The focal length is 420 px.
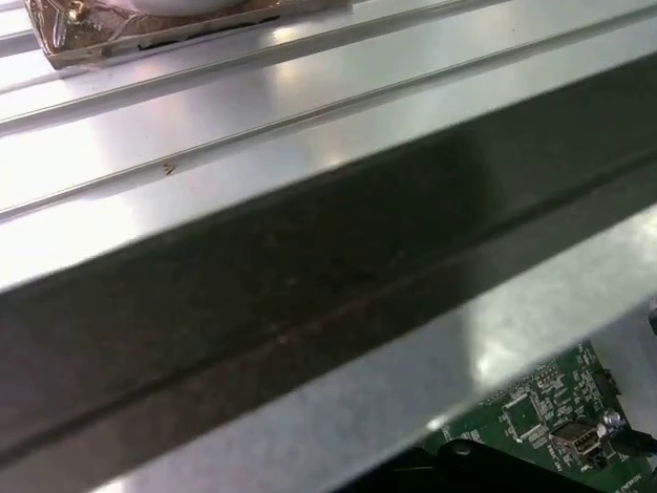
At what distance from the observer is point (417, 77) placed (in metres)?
0.24

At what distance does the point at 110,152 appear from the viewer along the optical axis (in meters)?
0.20

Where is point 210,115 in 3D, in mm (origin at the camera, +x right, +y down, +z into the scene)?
(-59, -66, 210)

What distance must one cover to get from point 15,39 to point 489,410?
0.28 m

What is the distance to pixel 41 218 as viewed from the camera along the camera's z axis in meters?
0.18

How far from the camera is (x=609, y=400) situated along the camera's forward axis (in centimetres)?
19.8

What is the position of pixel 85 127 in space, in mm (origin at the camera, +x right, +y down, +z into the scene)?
(-114, -56, 195)

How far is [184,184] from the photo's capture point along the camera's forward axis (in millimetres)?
202

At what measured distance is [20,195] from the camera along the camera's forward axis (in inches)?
7.24

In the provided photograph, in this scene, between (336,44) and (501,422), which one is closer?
(501,422)

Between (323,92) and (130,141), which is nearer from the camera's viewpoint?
(130,141)

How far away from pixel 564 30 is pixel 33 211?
32.1 cm

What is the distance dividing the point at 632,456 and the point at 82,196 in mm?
288

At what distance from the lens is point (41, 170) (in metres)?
0.19

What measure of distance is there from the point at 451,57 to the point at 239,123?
132 mm

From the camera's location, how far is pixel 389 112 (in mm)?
234

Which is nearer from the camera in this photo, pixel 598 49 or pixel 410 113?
pixel 410 113
